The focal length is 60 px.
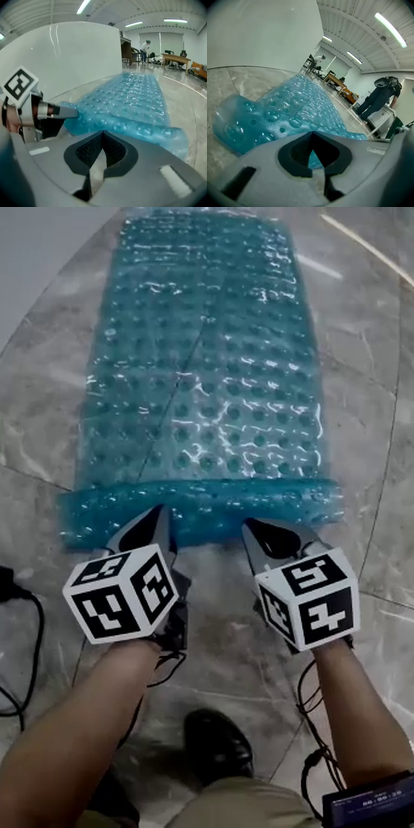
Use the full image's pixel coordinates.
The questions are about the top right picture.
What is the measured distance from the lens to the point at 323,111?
0.307m

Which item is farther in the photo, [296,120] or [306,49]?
[306,49]

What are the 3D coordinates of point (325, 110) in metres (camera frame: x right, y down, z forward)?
(0.081, 0.039, 0.327)

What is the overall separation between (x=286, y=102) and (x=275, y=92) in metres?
0.054

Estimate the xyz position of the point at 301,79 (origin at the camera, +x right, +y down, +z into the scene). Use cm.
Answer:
(-8.3, -21.6, 52.9)

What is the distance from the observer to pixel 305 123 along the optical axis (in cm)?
17.1

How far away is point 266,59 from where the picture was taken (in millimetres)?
259

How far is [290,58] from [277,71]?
17.5cm

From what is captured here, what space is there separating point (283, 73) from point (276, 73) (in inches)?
2.98

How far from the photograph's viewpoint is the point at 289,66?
48.2 centimetres

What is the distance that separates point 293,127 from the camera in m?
0.141

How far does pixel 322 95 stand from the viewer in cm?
54.0

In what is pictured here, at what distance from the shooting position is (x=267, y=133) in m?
0.094

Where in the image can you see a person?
(377, 101)

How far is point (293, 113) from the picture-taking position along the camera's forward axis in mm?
180

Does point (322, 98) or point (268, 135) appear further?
point (322, 98)

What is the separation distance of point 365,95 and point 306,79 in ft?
10.169

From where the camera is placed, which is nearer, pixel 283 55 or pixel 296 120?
pixel 296 120

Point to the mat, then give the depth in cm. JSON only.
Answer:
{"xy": [300, 105], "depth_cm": 23.1}
